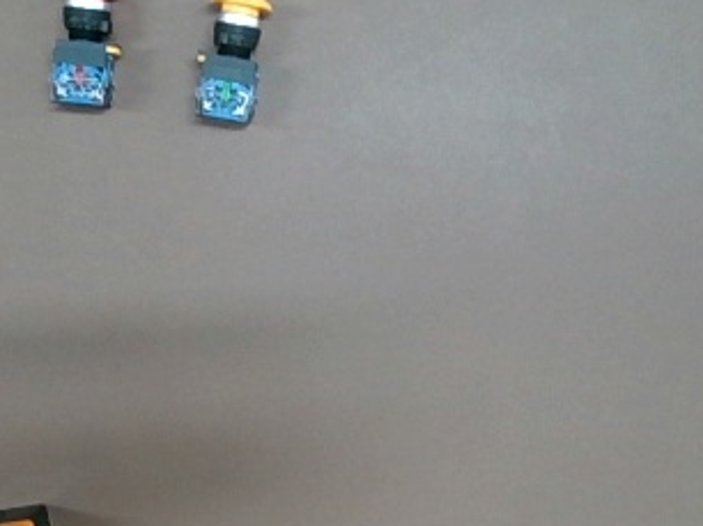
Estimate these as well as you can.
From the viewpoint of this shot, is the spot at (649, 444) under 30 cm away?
No.
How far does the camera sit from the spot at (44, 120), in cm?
It's roughly 57.8 cm from the lens.
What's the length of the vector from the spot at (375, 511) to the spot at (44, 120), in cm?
About 34.6 cm apart.
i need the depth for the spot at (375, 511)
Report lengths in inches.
It's 24.0 in away.
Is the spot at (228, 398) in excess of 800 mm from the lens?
No.
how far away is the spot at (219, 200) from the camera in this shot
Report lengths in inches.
Close to 23.1 in.
